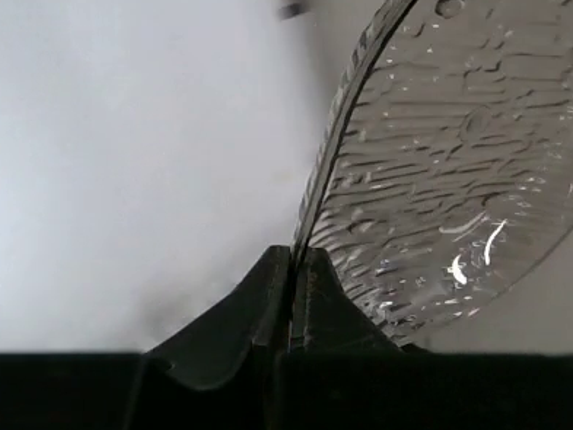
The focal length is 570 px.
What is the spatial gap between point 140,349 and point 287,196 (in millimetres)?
240

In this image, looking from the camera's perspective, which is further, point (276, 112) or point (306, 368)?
point (276, 112)

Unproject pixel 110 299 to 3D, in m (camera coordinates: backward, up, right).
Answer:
(-0.478, -0.069, -0.143)

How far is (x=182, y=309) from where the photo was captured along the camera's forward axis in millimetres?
536

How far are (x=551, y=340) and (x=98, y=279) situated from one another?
497mm

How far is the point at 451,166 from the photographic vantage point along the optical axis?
0.569 ft

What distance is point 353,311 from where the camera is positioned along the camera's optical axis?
0.322ft

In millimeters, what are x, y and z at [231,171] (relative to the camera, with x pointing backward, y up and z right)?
(-584, 45, -55)

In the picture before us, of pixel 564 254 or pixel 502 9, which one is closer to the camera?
pixel 502 9

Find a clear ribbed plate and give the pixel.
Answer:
(534,88)

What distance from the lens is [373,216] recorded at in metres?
0.17

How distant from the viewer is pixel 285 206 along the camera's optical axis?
0.65 metres

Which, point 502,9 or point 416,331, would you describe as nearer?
point 502,9

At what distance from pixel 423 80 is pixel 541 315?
572mm

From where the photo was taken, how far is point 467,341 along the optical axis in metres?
0.71

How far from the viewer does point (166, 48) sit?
0.52 metres

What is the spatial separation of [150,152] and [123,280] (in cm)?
11.3

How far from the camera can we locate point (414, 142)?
6.26 inches
